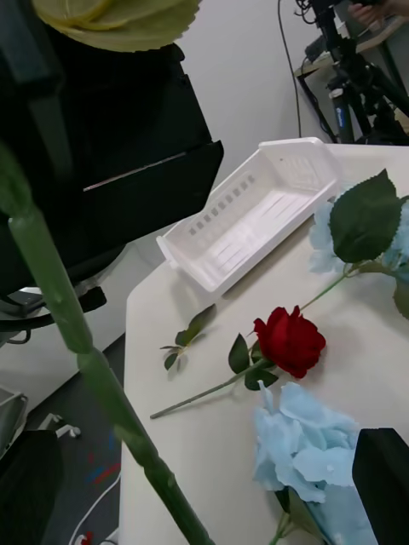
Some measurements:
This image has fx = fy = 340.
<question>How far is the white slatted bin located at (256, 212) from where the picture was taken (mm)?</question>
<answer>837</answer>
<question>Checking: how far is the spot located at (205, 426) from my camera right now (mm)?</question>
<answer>459</answer>
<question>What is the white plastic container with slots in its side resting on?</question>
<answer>The white table</answer>
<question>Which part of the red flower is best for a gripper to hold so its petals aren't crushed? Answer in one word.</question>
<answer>Stem</answer>
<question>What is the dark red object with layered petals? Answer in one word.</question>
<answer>Rose</answer>
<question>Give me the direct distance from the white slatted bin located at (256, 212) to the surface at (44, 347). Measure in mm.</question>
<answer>2377</answer>
